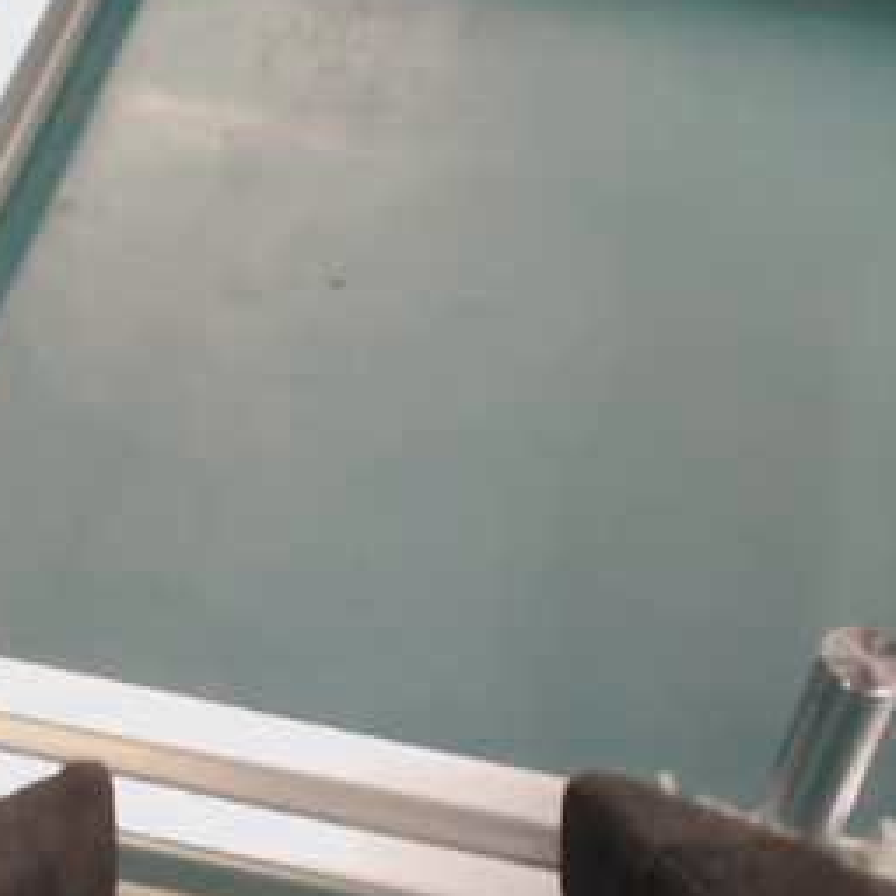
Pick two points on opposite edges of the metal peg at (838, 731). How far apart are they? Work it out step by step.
True span ≈ 1.1 cm
Edges: (797, 716), (876, 746)
Span in the image = √((876 - 797)² + (746 - 716)²) = 85 px
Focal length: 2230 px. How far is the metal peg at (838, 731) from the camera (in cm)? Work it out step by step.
Depth = focal length · true span / span in the image = 2230 · 1.1 / 85 = 28.9 cm
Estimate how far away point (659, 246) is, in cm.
48.2
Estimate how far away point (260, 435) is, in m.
0.43
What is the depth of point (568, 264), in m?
0.47
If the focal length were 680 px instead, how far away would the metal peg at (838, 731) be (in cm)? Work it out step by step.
Depth = focal length · true span / span in the image = 680 · 1.1 / 85 = 8.8 cm
